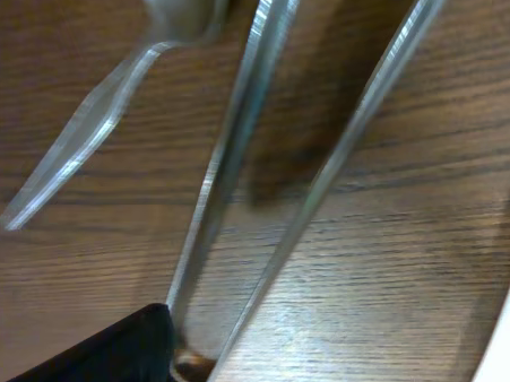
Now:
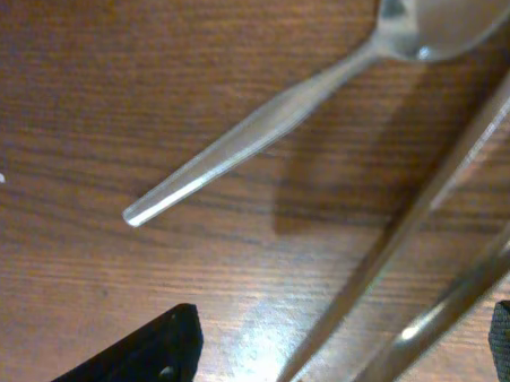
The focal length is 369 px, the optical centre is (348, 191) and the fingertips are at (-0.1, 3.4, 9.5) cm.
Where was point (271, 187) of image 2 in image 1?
[116, 179]
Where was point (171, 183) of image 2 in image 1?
[34, 188]
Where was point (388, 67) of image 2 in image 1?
[171, 54]
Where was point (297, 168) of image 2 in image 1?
[129, 160]
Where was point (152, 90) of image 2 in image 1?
out of view
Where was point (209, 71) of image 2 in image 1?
[29, 80]
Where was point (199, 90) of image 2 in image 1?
[27, 99]
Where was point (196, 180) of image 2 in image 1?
[52, 182]
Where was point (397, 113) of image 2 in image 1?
[192, 96]
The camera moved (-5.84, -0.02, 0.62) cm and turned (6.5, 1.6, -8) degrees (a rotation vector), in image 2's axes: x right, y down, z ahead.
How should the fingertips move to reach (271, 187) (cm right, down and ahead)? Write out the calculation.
Match in image 1: (116, 179)
Lens distortion: small
Without the rotation = (116, 179) rotated by (-6.5, -1.6, 8) degrees = (103, 187)
Shift in x = 103 - 271 = -168 px
Pixels from centre = 103 - 348 = -245 px
Depth = (focal length × move right - pixels from centre × move ahead) / shift = (369 × (-5.84) - (-245) × 0.62) / (-168) = (-2154.96 - (-151.9)) / (-168) = -2003.06 / (-168) = 11.9 cm
Right of the camera = (x - centre x) × depth / focal length = (271 - 348) × 11.9 / 369 = -2.5 cm
Down from the camera = (y - centre y) × depth / focal length = (187 - 191) × 11.9 / 369 = -0.1 cm
Offset = (right, down, depth) - fingertips = (-2.5, -0.1, 11.9) - (-0.1, 3.4, 9.5) = (-2.4, -3.5, 2.4) cm
If I closed now, would that point be between the fingertips? no
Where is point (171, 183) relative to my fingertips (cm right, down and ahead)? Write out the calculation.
Match in image 1: (34, 188)
Lens distortion: small
Without the rotation = (34, 188) rotated by (-6.5, -1.6, 8) degrees = (17, 185)
Shift in x = 17 - 171 = -154 px
Pixels from centre = 17 - 348 = -331 px
Depth = (focal length × move right - pixels from centre × move ahead) / shift = (369 × (-5.84) - (-331) × 0.62) / (-154) = (-2154.96 - (-205.22)) / (-154) = -1949.74 / (-154) = 12.7 cm
Right of the camera = (x - centre x) × depth / focal length = (171 - 348) × 12.7 / 369 = -6.1 cm
Down from the camera = (y - centre y) × depth / focal length = (183 - 191) × 12.7 / 369 = -0.3 cm
Offset = (right, down, depth) - fingertips = (-6.1, -0.3, 12.7) - (-0.1, 3.4, 9.5) = (-6.0, -3.7, 3.2) cm
If I closed now, would that point be between the fingertips? no
